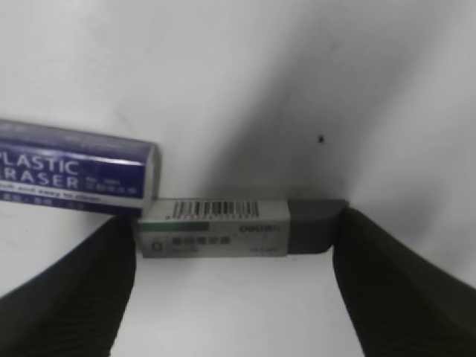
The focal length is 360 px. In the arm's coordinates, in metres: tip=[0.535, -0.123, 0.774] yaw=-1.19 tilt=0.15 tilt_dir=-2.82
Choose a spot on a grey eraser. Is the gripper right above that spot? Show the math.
Grey eraser: at (238, 227)
Spot straight below the gripper: (235, 241)
Gap right in the picture ≈ 0.001 m
Gap up in the picture ≈ 0.010 m
Picture right, in the arm's axes = (cos(yaw), sin(yaw)) = (cos(-1.19), sin(-1.19)) = (0.372, -0.928)
Picture up, in the arm's axes = (-sin(yaw), cos(yaw)) = (0.928, 0.372)
Move = gap right × picture right + gap up × picture up = 0.001 × (0.372, -0.928) + 0.010 × (0.928, 0.372) = (0.010, 0.003) m
Target = tip + move = (0.535, -0.123) + (0.010, 0.003) = (0.545, -0.120) m
Length of the move = √(0.010² + 0.003²) = 0.010 m
Lined up (within 0.02 m)? 0.010 < 0.02, so yes
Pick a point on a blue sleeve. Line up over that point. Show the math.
Blue sleeve: at (75, 175)
Spot straight below the gripper: (235, 241)
Gap right in the picture ≈ -0.044 m
Gap up in the picture ≈ 0.030 m
Picture right, in the arm's axes = (cos(yaw), sin(yaw)) = (cos(-1.19), sin(-1.19)) = (0.372, -0.928)
Picture up, in the arm's axes = (-sin(yaw), cos(yaw)) = (0.928, 0.372)
Move = gap right × picture right + gap up × picture up = -0.044 × (0.372, -0.928) + 0.030 × (0.928, 0.372) = (0.011, 0.052) m
Target = tip + move = (0.535, -0.123) + (0.011, 0.052) = (0.546, -0.071) m
Length of the move = √(0.011² + 0.052²) = 0.053 m
Lined up already (within 0.02 m)? 0.053 ≥ 0.02, so no
